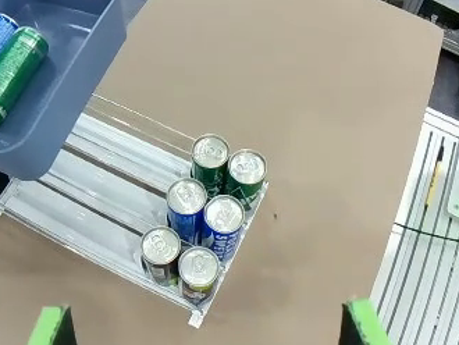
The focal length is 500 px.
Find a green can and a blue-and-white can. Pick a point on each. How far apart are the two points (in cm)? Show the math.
Green can: pixel (27, 49), depth ~ 59.4 cm
Blue-and-white can: pixel (224, 212), depth ~ 63.1 cm
Gap in the image plane ~ 32.3 cm
Depth gap = 63.1 - 59.4 = 3.7 cm
Straight-line distance = sqrt(gap in the image plane**2 + depth gap**2) = sqrt(32.3**2 + 3.7**2) = 32.5 cm
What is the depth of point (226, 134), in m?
0.847
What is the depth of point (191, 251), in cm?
62.0
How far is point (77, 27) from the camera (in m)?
0.671
